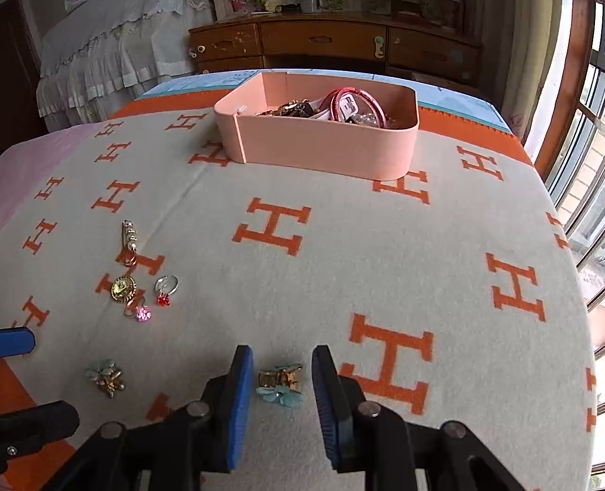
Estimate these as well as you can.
The camera is separated from the pink box at pixel [328, 151] by 0.216 meters.
distance from the pink box at pixel [328, 151] to point [81, 122] is roughly 1.950 meters
The blanket-covered bench at pixel [375, 255] appears at a camera distance of 0.174 meters.
